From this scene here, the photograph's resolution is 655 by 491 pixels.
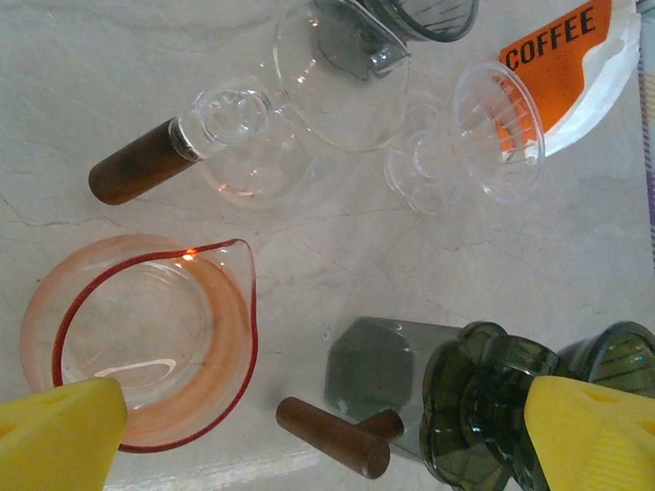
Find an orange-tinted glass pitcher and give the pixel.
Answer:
(143, 347)

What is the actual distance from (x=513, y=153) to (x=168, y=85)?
0.27 m

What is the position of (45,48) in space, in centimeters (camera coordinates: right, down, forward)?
(-14.8, -10.7, 21.4)

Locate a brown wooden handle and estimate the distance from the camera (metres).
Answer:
[333,439], 0.207 metres

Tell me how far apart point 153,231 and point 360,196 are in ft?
0.52

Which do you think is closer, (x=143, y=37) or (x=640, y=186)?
(x=143, y=37)

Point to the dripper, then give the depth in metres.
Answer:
(489, 413), 0.192 metres

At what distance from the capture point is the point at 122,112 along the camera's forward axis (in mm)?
231

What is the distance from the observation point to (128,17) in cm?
23.8

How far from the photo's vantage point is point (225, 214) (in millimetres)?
259

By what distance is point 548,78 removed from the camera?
392 mm

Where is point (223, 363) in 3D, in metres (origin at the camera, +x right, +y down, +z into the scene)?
(-0.061, 0.072, 0.249)

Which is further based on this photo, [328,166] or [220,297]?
[328,166]

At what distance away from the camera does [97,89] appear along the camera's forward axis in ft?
0.74

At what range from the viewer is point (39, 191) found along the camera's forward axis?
0.21 meters

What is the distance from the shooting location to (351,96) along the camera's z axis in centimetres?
32.3

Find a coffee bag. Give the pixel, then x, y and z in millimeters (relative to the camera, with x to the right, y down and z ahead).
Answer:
(568,61), at (233, -174, 375)

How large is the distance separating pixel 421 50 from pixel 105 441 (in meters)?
0.39

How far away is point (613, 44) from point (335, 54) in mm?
253

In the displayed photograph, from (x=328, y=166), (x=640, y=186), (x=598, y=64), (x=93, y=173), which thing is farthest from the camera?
(x=640, y=186)

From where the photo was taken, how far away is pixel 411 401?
0.22 metres
